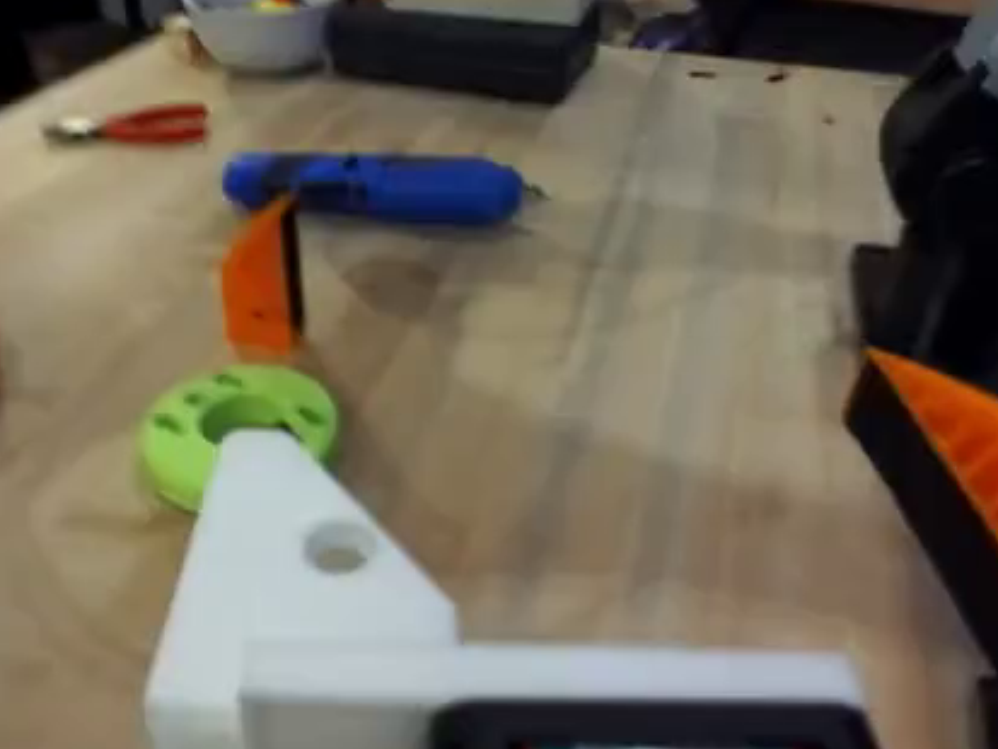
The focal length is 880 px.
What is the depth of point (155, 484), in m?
0.380
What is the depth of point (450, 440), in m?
0.423
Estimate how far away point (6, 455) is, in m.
0.408
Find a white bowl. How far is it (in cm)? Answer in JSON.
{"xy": [252, 39], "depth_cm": 81.2}
